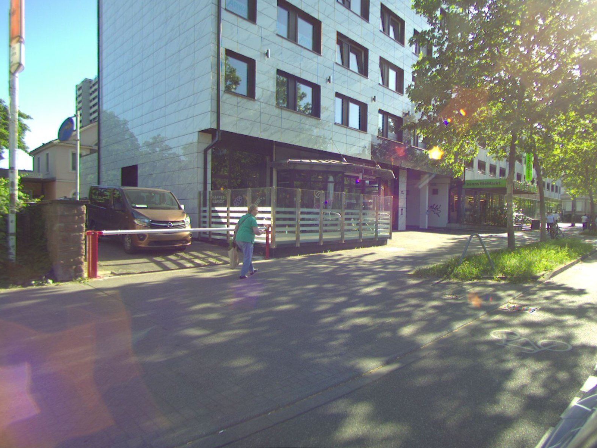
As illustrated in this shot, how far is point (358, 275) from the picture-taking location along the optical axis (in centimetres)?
851

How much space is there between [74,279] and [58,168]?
33895 millimetres

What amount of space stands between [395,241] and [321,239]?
17.4ft

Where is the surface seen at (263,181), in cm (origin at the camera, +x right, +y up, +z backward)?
(-166, 191, -1734)

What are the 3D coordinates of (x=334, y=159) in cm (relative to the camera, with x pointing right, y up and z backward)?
(169, 293, -1762)

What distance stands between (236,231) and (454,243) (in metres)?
11.7

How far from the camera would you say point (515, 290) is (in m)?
7.64

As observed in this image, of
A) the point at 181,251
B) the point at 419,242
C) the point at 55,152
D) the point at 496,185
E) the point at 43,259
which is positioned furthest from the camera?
the point at 55,152

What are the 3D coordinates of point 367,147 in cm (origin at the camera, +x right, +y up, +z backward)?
(391, 417, -2105)

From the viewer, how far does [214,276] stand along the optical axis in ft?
26.0

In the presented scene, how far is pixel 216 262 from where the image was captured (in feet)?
32.9

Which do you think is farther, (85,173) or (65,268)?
(85,173)

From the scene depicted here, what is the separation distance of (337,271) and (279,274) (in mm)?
1499

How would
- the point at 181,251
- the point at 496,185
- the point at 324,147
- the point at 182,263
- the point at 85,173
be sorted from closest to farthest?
the point at 182,263
the point at 181,251
the point at 324,147
the point at 85,173
the point at 496,185

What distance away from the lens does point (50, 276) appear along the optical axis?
286 inches

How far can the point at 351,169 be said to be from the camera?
60.3 feet

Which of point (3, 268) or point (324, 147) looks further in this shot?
point (324, 147)

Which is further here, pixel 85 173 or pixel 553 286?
pixel 85 173

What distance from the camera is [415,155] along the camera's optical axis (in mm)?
25202

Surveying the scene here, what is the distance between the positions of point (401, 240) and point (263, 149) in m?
7.59

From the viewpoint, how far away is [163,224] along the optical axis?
10772 millimetres

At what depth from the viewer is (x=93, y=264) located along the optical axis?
8752 mm

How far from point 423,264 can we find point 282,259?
3.98 meters
